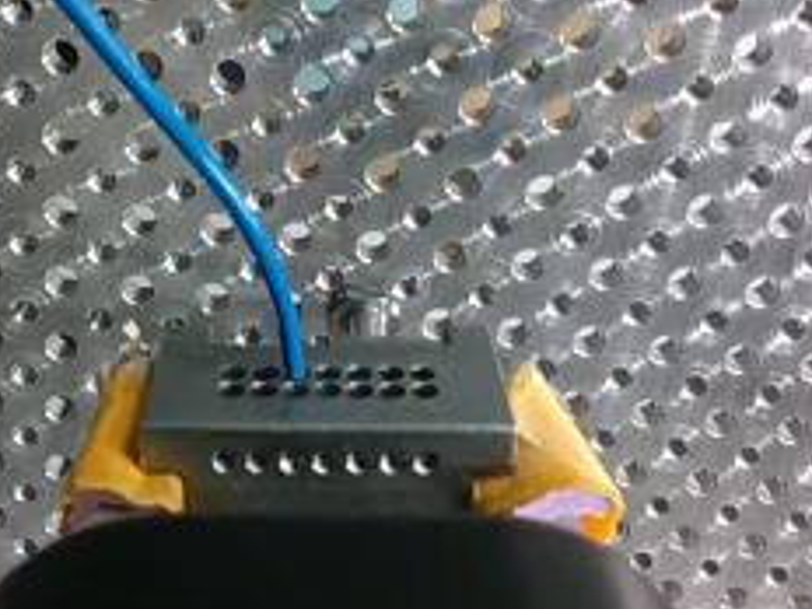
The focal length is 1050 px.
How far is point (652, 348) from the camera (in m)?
0.281
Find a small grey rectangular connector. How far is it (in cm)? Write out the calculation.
Pixel: (372, 439)
Edge pixels: (141, 425), (512, 420)
Size in the image = √((512 − 141)² + (425 − 420)²) = 371 px
Real size ≈ 4.4 cm
Distance = focal length × real size / size in the image = 1050 × 4.4 / 371 = 12.5 cm
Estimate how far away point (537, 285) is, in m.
0.273
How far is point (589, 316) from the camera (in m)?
0.277
